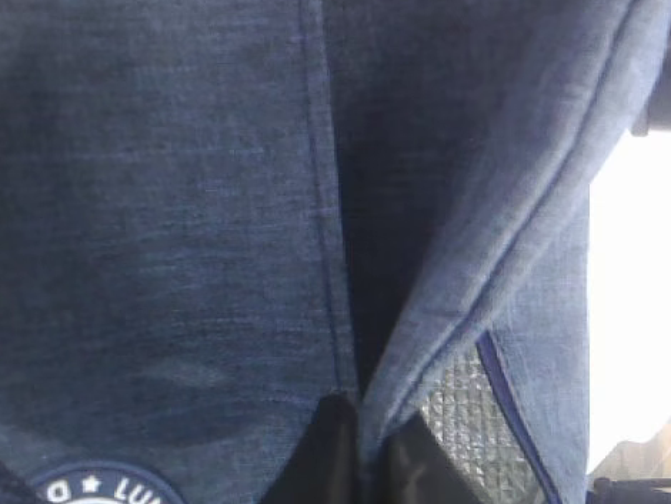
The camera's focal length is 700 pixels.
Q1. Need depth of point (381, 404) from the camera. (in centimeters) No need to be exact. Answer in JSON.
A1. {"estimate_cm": 10}

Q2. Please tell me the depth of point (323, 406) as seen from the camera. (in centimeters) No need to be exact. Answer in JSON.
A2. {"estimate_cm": 11}

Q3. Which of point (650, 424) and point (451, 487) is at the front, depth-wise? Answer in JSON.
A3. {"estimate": "point (451, 487)"}

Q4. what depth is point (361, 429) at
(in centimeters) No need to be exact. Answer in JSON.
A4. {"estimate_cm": 10}

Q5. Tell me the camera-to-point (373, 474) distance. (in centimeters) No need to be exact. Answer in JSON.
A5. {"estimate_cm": 10}

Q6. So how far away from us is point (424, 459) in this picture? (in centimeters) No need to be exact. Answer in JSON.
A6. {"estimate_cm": 9}

